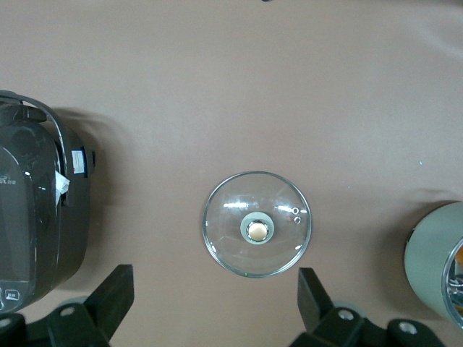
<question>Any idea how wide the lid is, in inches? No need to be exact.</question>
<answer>Looks like 9 inches.</answer>
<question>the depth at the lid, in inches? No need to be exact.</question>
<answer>Estimated at 22 inches.</answer>
